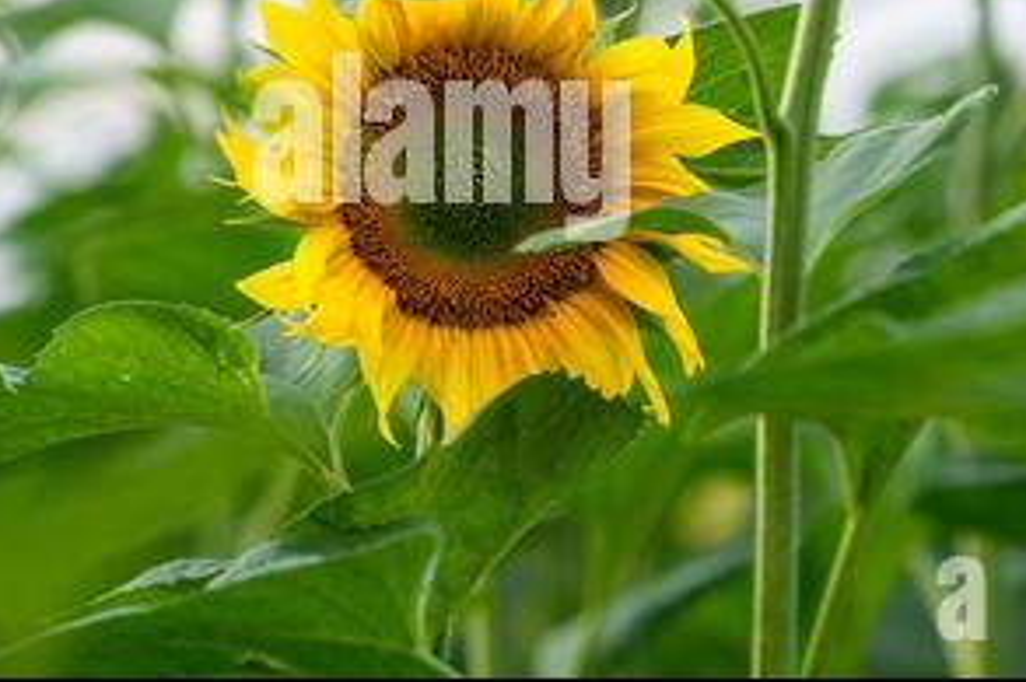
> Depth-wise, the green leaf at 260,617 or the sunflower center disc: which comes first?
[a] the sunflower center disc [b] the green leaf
b
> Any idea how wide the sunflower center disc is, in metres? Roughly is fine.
0.1 m
